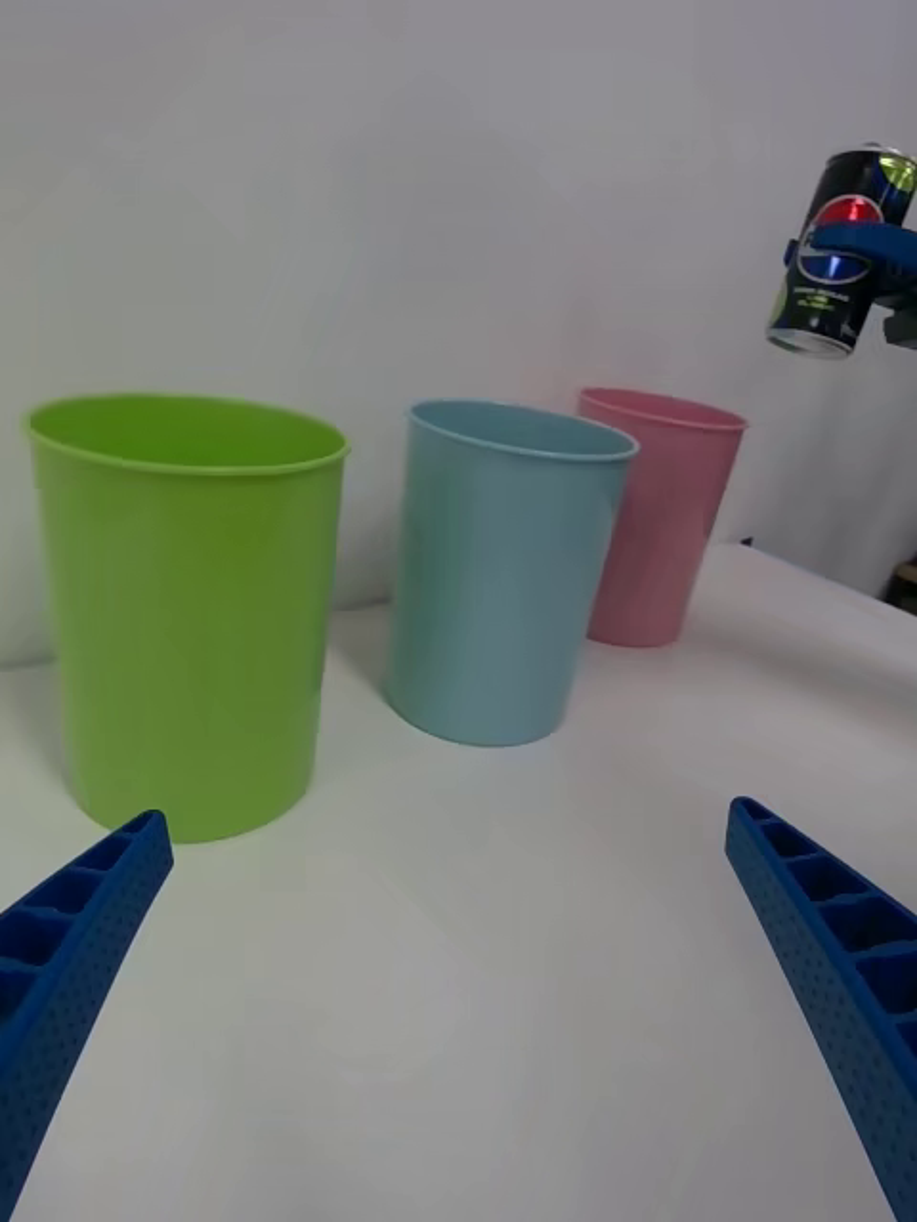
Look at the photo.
Q: what length is the light blue bin at pixel [501, 554]
A: Around 10.1 in, longest side.
Q: will need to grip the light blue bin at pixel [501, 554], how wide is it
A: Best guess: 5.2 in.
Q: I want to know how far the light blue bin at pixel [501, 554] is from the camera.
A: About 17.9 in from the camera.
